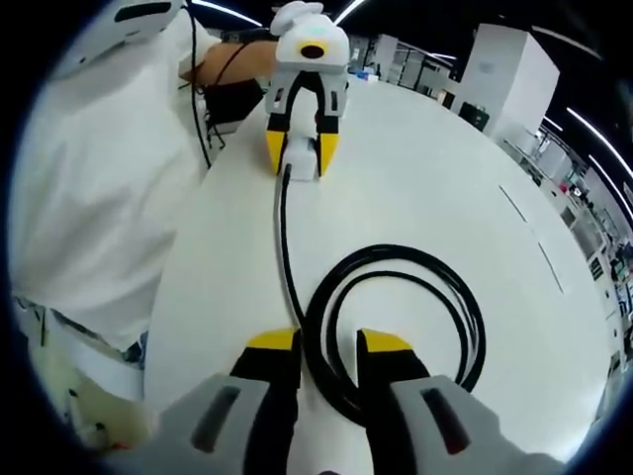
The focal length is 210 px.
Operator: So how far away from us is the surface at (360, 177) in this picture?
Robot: ~0.252 m
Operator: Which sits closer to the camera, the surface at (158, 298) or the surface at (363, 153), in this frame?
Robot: the surface at (158, 298)
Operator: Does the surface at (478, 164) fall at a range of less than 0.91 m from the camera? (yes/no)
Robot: yes
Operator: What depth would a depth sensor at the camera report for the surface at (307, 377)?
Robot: ~0.109 m
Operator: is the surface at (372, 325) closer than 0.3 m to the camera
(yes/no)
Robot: yes
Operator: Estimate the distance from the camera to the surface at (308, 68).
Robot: ~0.174 m
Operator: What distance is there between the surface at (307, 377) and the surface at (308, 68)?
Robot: ~0.284 m
